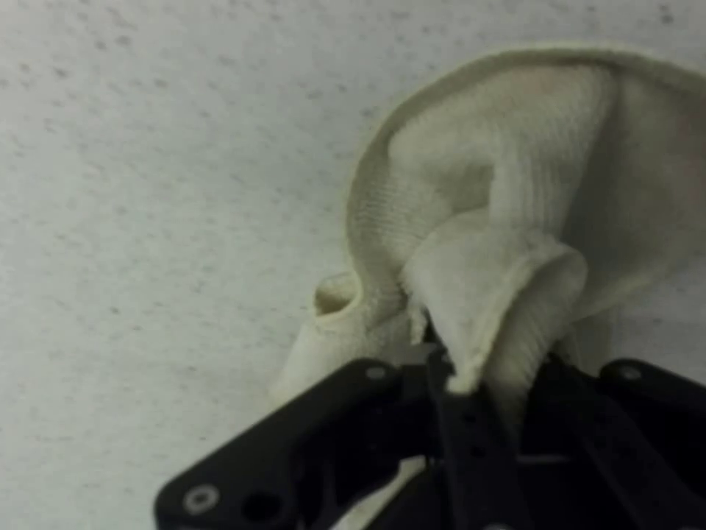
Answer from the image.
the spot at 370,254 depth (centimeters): 16.9
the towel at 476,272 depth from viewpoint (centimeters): 13.1
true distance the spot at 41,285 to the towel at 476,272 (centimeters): 14.9
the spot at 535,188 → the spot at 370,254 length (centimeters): 5.5
